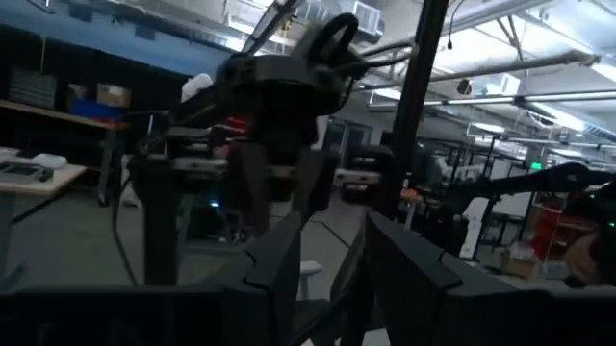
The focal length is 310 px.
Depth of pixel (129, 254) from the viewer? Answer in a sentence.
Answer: It's 2.8 m away.
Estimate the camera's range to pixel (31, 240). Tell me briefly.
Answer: About 2.6 m from the camera.
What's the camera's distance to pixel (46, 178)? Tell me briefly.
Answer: Close to 1.8 m.
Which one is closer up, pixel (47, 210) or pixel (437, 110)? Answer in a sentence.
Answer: It looks like pixel (47, 210) is nearer.
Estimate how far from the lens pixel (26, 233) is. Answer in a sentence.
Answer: That's 2.7 m.
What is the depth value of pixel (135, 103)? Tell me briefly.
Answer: Somewhere near 4.2 m.
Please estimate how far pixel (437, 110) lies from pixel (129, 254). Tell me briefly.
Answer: Close to 5.0 m.
